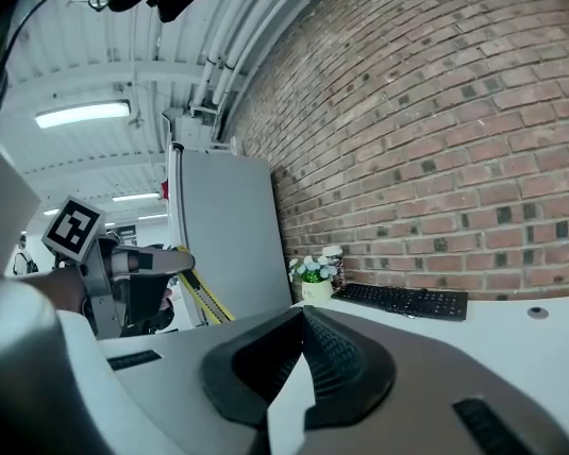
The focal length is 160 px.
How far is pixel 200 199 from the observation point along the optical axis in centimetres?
71.9

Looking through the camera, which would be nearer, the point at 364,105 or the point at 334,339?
the point at 334,339

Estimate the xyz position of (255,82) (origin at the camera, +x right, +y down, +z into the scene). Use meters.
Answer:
(-0.290, -1.276, 1.142)

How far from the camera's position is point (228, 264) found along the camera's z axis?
0.756 meters

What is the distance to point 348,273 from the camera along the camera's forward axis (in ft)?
2.099

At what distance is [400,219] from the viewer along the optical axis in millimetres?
435

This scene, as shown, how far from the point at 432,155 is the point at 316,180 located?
19.11 inches

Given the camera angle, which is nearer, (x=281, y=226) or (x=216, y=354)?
(x=216, y=354)

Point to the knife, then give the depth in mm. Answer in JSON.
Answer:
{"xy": [205, 295], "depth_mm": 208}

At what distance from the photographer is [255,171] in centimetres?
89.6

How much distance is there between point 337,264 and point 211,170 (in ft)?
2.413

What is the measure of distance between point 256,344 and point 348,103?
756 mm

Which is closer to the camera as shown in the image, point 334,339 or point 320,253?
point 334,339

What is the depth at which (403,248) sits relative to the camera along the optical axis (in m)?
0.435

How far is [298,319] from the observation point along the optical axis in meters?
0.095

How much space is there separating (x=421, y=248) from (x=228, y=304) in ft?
2.719

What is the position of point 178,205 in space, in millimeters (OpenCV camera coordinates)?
(-474, -96, 659)

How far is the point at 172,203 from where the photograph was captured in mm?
647
